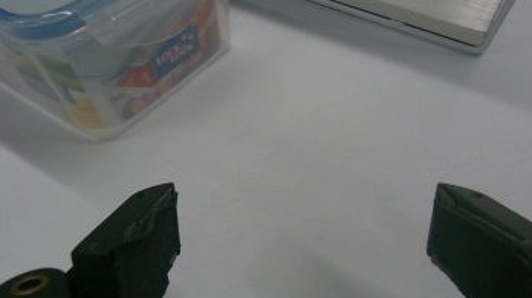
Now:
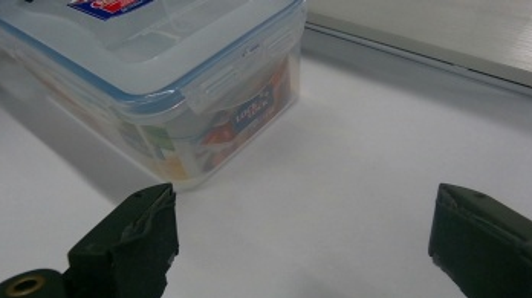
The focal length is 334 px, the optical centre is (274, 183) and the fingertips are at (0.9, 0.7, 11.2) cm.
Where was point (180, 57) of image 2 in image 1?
out of view
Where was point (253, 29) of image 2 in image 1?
out of view
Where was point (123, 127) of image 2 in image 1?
[17, 62]
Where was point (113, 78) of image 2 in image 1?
out of view
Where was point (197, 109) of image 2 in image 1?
[104, 40]
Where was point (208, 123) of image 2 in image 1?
[122, 60]
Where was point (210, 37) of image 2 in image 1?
out of view
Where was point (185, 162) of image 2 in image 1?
[100, 107]
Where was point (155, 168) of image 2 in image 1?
[65, 115]
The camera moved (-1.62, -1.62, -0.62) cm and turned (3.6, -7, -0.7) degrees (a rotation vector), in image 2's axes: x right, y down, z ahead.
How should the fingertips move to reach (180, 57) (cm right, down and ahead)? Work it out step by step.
Match in image 1: out of view, so can't triangulate
Estimated depth ≈ 15.0 cm
Right of the camera = (x − centre x) × depth / focal length = (180 − 274) × 15.0 / 334 = -4.2 cm
Down from the camera = (y − centre y) × depth / focal length = (57 − 183) × 15.0 / 334 = -5.7 cm
Offset = (right, down, depth) − fingertips = (-4.2, -5.7, 15.0) − (0.9, 0.7, 11.2) = (-5.1, -6.4, 3.8) cm
Would the fingertips close on that exact spot? no
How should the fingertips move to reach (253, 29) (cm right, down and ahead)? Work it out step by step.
Match in image 1: out of view, so can't triangulate
Estimated depth ≈ 15.9 cm
Right of the camera = (x − centre x) × depth / focal length = (253 − 274) × 15.9 / 334 = -1.0 cm
Down from the camera = (y − centre y) × depth / focal length = (29 − 183) × 15.9 / 334 = -7.3 cm
Offset = (right, down, depth) − fingertips = (-1.0, -7.3, 15.9) − (0.9, 0.7, 11.2) = (-1.9, -8.0, 4.7) cm
Would the fingertips close on that exact spot? no
